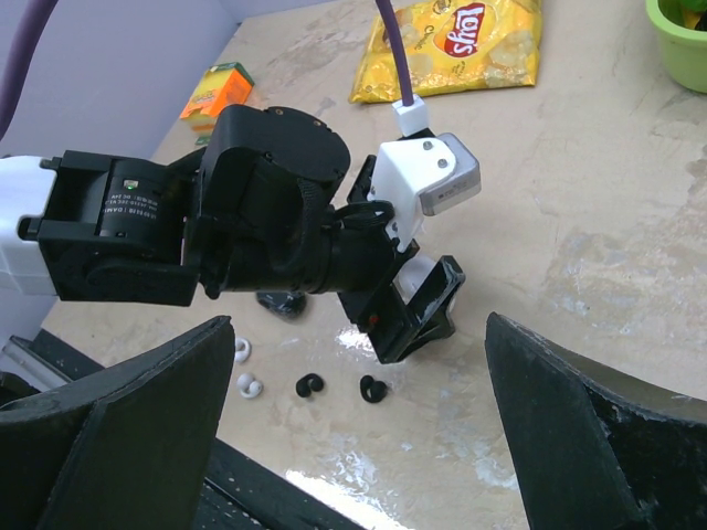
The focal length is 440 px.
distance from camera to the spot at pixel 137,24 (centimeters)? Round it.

75cm

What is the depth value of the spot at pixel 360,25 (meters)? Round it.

0.68m

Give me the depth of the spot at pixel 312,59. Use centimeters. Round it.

70cm

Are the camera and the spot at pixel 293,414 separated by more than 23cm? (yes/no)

yes

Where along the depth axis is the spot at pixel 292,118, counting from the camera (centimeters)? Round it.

23cm

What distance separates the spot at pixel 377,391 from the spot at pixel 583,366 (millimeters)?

303mm

